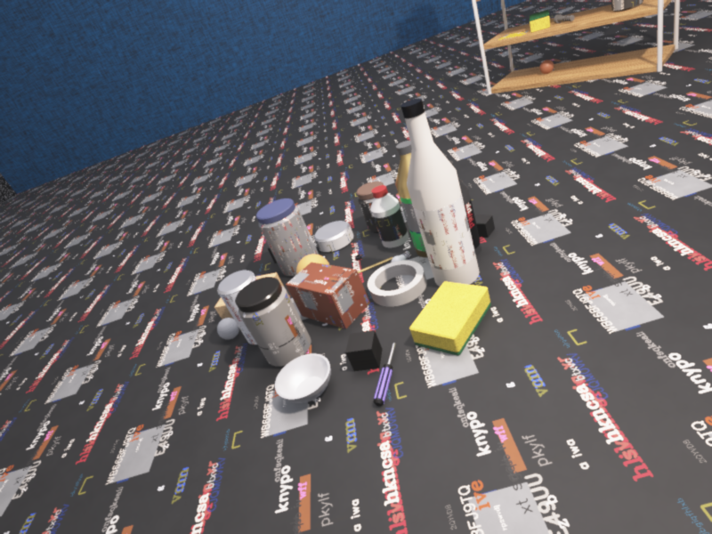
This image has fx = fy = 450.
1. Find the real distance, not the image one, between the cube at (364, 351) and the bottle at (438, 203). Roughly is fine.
0.24m
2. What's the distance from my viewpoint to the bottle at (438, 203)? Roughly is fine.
0.67m
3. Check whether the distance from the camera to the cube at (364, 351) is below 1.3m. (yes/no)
yes
